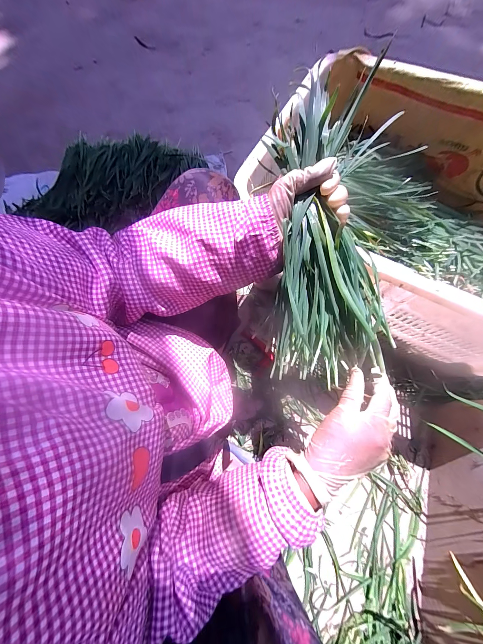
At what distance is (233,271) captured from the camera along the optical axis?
0.30m

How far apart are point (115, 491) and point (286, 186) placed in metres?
0.32

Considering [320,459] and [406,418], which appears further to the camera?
[406,418]

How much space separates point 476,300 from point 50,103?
1694mm

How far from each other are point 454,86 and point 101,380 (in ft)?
2.67

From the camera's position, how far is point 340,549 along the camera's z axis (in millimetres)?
546

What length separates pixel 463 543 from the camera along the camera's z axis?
45.9 cm

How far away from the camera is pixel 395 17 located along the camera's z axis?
1.38 m

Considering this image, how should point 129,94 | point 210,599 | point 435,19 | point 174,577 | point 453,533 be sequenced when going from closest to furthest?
point 174,577 < point 210,599 < point 453,533 < point 129,94 < point 435,19

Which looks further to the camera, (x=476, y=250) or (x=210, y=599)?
(x=476, y=250)

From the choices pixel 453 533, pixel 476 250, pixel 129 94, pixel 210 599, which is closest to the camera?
pixel 210 599

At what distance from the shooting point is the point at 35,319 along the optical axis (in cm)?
17.7

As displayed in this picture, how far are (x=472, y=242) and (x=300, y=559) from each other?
0.83 metres

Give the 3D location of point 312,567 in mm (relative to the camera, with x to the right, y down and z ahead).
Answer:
(155, 534, 532)

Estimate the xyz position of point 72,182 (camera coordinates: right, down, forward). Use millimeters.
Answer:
(-504, -418, 732)

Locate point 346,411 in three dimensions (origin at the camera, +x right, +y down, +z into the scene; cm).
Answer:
(11.0, 9.3, 25.6)

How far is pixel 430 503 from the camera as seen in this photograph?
555 millimetres

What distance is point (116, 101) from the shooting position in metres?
1.07

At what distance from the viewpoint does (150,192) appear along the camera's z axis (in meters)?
0.69

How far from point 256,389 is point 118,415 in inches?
19.45

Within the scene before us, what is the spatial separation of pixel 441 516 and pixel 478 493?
0.12 m

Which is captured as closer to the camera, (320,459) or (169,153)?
(320,459)

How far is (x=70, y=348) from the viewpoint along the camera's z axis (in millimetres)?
200
